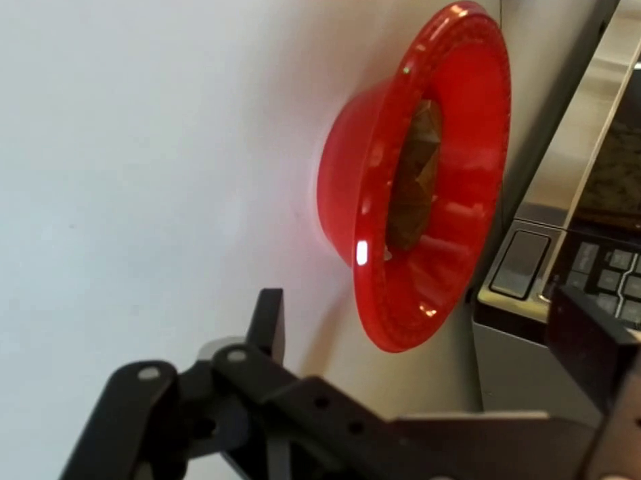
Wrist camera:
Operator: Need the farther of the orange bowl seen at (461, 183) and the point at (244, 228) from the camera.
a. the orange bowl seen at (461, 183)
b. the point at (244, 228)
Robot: a
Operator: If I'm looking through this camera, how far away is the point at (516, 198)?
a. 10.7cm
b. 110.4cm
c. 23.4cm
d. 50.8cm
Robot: d
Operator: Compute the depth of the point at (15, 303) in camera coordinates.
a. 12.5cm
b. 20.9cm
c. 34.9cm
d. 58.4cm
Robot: a
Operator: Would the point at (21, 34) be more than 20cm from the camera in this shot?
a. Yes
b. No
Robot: b
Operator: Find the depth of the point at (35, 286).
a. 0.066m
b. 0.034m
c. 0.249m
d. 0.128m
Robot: d
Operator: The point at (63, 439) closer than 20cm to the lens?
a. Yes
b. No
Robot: a
